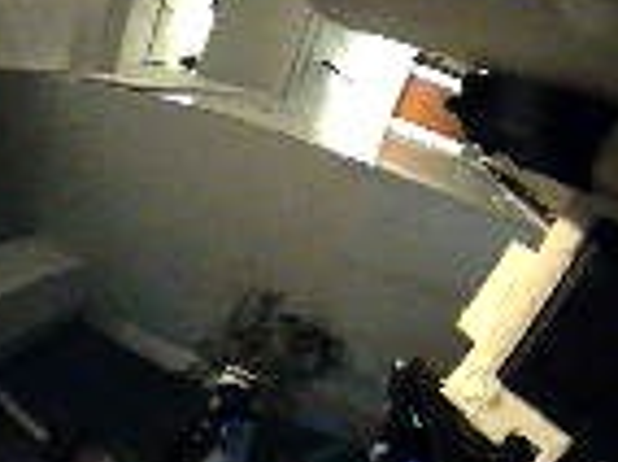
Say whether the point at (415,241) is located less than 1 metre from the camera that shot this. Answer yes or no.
no
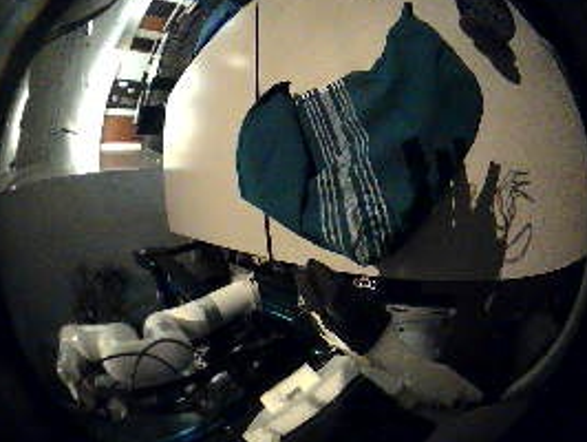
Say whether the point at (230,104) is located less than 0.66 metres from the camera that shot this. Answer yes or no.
yes
